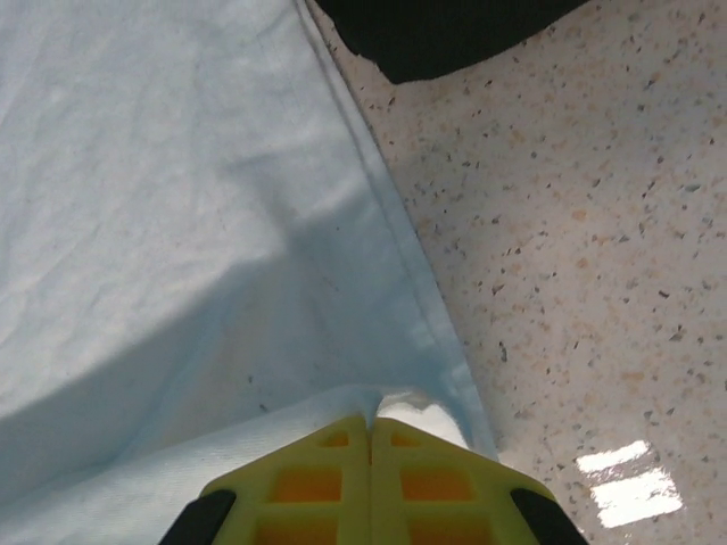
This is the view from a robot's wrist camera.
Could you estimate how far point [526, 271] is from the camera in millimeters? Tell me briefly. Looking through the camera, point [526, 271] is about 165mm away.
Compute the depth of point [662, 435] in camera coordinates. Report lengths in millimeters. Tell me briefly. From the viewpoint of this photo, point [662, 435] is 156mm away.
How far are point [526, 271] and point [460, 424] from each other in millimeters? Tell me briefly. A straight line from point [526, 271] to point [460, 424] would be 64mm long.
